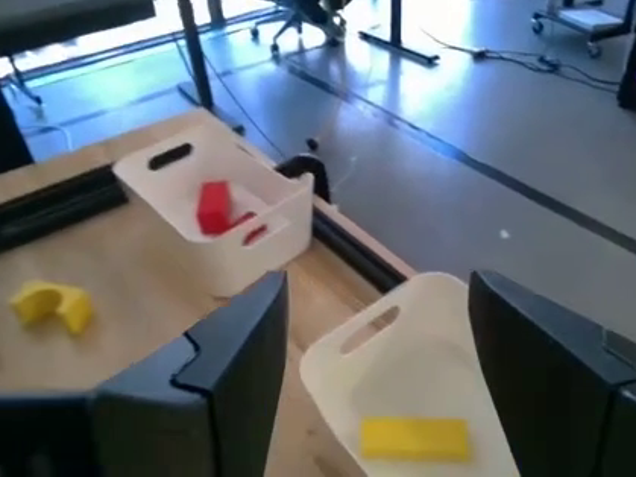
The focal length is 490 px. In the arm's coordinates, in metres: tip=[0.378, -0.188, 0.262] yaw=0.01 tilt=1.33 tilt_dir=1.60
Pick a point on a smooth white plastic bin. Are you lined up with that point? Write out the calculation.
Smooth white plastic bin: at (407, 377)
Where the gripper would land if lowered vertically: below the picture
Error right in the picture ≈ 0.029 m
Error up in the picture ≈ 0.169 m
Picture right, in the arm's axes = (cos(yaw), sin(yaw)) = (cos(0.01), sin(0.01)) = (1.000, 0.010)
Picture up, in the arm's axes = (-sin(yaw), cos(yaw)) = (-0.010, 1.000)
Move = error right × picture right + error up × picture up = 0.029 × (1.000, 0.010) + 0.169 × (-0.010, 1.000) = (0.027, 0.169) m
Goal = tip + move = (0.378, -0.188) + (0.027, 0.169) = (0.405, -0.019) m
Distance to move = √(0.027² + 0.169²) = 0.171 m
Lined up (within 0.02 m)? 0.171 ≥ 0.02, so no
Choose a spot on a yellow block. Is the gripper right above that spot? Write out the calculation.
Yellow block: at (424, 439)
Where the gripper would land if lowered vertically: below the picture
Error right in the picture ≈ 0.033 m
Error up in the picture ≈ 0.109 m
Picture right, in the arm's axes = (cos(yaw), sin(yaw)) = (cos(0.01), sin(0.01)) = (1.000, 0.010)
Picture up, in the arm's axes = (-sin(yaw), cos(yaw)) = (-0.010, 1.000)
Move = error right × picture right + error up × picture up = 0.033 × (1.000, 0.010) + 0.109 × (-0.010, 1.000) = (0.032, 0.109) m
Goal = tip + move = (0.378, -0.188) + (0.032, 0.109) = (0.410, -0.079) m
Distance to move = √(0.032² + 0.109²) = 0.114 m
Lined up (within 0.02 m)? 0.114 ≥ 0.02, so no
